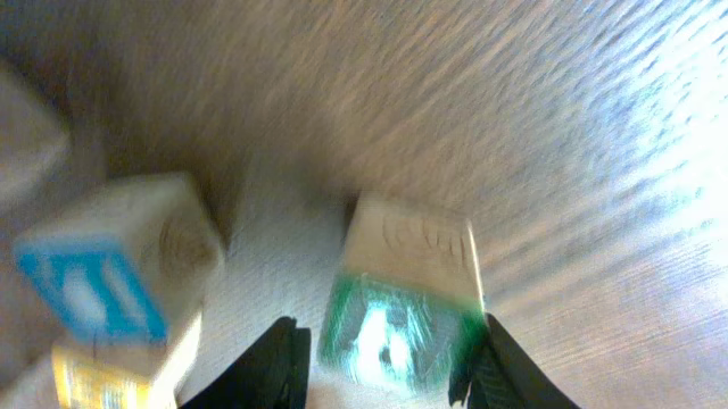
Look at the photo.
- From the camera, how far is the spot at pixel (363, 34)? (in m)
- about 0.079 metres
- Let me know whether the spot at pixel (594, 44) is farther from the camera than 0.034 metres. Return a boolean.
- true
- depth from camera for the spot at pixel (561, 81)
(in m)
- about 0.077 metres
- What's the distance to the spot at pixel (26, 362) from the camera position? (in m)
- about 0.170 metres
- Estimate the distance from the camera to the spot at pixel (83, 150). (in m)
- about 0.104 metres
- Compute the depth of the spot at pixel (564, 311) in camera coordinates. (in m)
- about 0.107 metres
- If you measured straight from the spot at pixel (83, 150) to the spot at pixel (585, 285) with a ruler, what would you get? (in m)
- about 0.146 metres
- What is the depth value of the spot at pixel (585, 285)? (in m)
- about 0.101 metres
